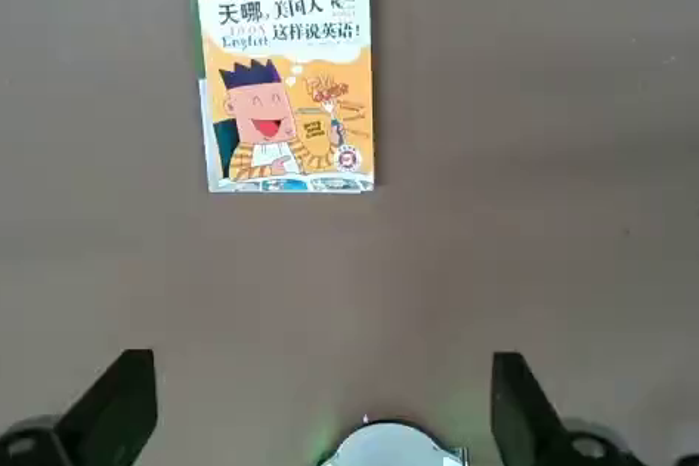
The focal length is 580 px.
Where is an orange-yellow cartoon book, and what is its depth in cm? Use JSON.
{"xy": [284, 31], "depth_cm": 58.6}
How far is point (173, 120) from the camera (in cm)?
64.6
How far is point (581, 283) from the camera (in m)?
0.68
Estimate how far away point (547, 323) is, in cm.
69.2
